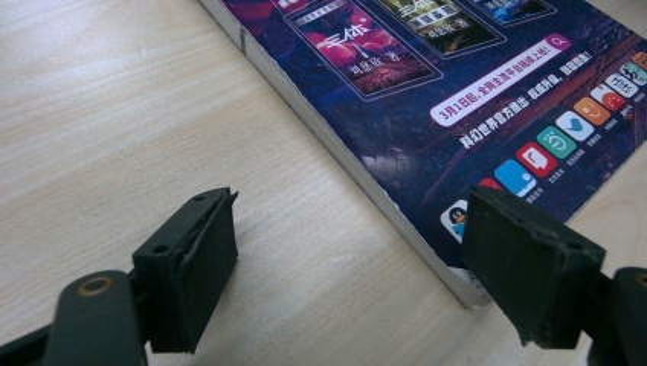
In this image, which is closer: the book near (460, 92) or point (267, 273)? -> Point (267, 273).
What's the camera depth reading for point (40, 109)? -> About 12.1 centimeters.
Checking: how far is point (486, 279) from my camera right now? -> About 8.0 centimeters.
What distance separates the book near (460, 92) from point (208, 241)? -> About 11.6 centimeters.
